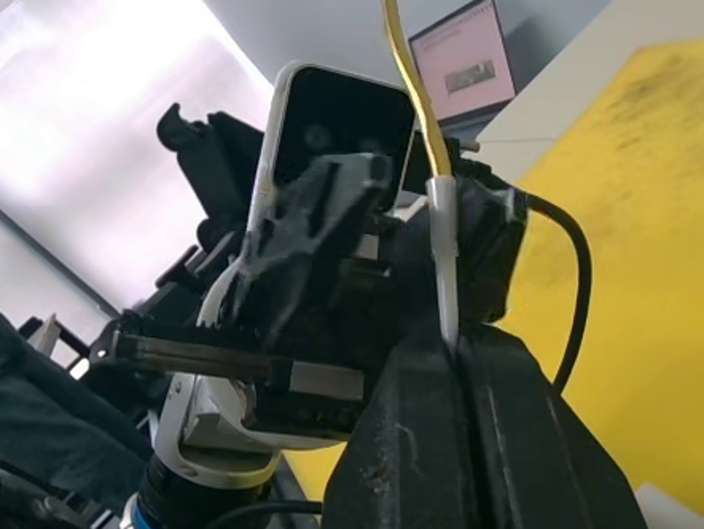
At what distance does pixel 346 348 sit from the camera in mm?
159

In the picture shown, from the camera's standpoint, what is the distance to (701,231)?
34.5 centimetres

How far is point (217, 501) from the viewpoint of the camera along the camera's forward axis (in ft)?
0.961

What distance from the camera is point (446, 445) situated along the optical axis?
64 mm

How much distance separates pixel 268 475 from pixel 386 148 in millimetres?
179

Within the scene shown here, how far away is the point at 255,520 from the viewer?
0.300m

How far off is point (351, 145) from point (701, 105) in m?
0.369

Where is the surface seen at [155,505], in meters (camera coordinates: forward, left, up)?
(0.300, 0.094, -0.116)

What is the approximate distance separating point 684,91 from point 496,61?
72.3 cm

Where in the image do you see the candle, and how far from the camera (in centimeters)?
[440,242], 9.5 centimeters

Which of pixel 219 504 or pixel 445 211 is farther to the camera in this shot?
pixel 219 504

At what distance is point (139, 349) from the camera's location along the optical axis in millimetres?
147

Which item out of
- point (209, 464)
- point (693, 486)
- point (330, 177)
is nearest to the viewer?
point (330, 177)

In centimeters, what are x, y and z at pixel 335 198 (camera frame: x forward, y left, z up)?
(12.1, 0.3, 1.3)

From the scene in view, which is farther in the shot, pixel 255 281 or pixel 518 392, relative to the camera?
pixel 255 281

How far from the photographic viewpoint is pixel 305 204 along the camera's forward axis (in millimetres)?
143

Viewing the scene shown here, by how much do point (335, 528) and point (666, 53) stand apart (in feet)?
1.997

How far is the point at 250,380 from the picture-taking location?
0.155 metres
